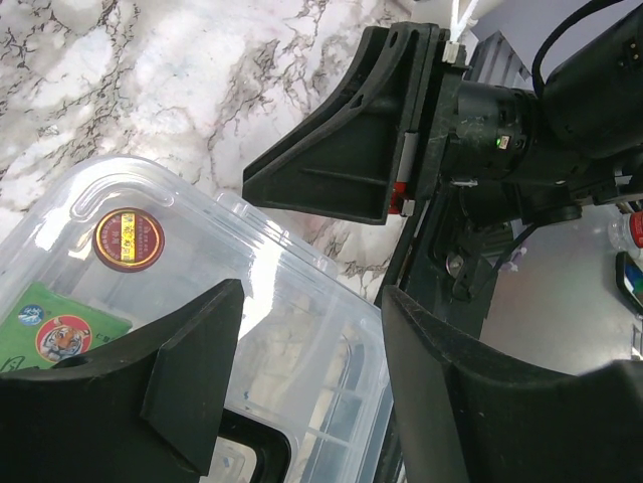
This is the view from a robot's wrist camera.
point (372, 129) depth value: 20.8 centimetres
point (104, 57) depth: 26.9 centimetres
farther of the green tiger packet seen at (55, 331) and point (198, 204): Point (198, 204)
